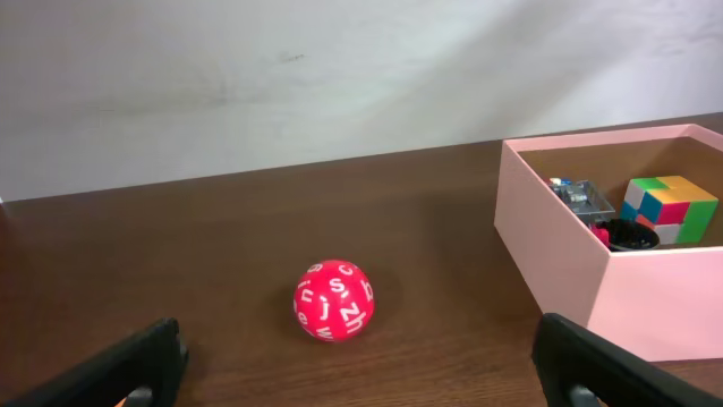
How much deeper does pixel <138, 193> sit in the image than pixel <593, 251>? Answer in a sentence.
Answer:
Pixel <138, 193> sits deeper in the scene than pixel <593, 251>, by 37.2 centimetres.
Say how far pixel <164, 74> is from pixel <138, 193>. Answer in a sentence.
Answer:
The distance separating pixel <164, 74> and pixel <138, 193> is roughly 19.6 centimetres.
Can you tell how far pixel <235, 78> is from the camera? Answer in a sentence.
Answer:
Pixel <235, 78> has a depth from the camera of 55.6 centimetres.
I'm trying to figure out if pixel <18, 306> or pixel <519, 81> is closer to the camera. Which? Answer in a sentence.
Answer:
In this photo, of pixel <18, 306> and pixel <519, 81>, the one closer to the camera is pixel <18, 306>.
Estimate the camera's range to pixel <541, 92>. Answer in a sentence.
Answer:
Pixel <541, 92> has a depth from the camera of 61.0 centimetres.
What's the depth to pixel <164, 74>? Answer in a sentence.
Answer:
Pixel <164, 74> lies at roughly 54.4 centimetres from the camera.
